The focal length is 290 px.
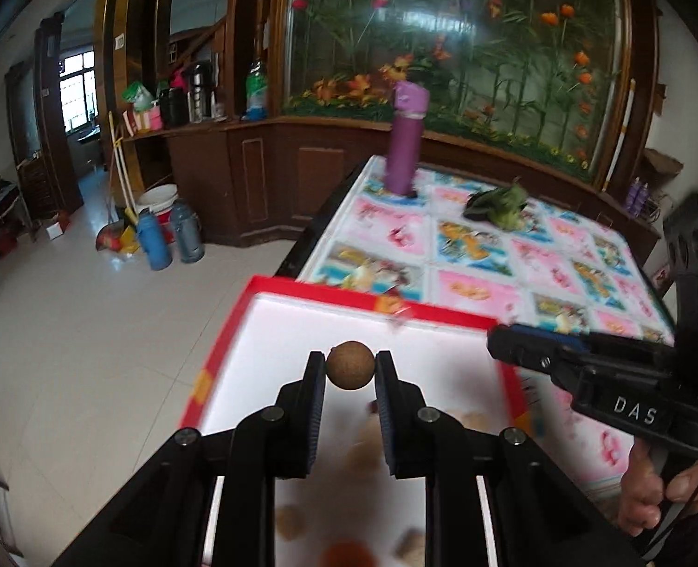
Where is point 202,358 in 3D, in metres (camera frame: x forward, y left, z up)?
(1.002, 0.585, -0.296)

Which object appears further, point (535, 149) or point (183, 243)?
point (183, 243)

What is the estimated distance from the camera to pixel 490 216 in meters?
0.464

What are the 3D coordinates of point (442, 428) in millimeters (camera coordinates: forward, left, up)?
(69, -26, -40)

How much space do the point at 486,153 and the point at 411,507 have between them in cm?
133.4

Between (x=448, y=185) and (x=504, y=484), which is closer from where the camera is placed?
(x=504, y=484)

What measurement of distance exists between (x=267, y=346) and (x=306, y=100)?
1.322 m

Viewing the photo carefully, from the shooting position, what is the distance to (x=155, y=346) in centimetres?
100.3

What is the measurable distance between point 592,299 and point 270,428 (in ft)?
1.669

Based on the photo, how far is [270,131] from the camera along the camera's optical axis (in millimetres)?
1206

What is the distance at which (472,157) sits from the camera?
111.7cm

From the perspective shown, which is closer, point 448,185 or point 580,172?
point 448,185

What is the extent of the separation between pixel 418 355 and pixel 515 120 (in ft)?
4.535

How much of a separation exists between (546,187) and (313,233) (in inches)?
51.26

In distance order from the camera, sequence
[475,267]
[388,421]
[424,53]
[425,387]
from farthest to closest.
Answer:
1. [424,53]
2. [475,267]
3. [425,387]
4. [388,421]

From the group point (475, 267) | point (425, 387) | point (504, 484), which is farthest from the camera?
point (475, 267)

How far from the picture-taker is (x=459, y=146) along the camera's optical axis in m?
1.102

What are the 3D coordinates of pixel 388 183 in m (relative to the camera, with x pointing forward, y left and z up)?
(0.520, -0.075, 0.190)

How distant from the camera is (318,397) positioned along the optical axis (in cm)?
9.5

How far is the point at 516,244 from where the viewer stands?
435 millimetres

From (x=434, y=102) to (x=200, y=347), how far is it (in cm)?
149.0

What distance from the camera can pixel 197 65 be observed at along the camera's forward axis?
1060 mm

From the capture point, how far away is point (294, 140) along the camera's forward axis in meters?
1.232
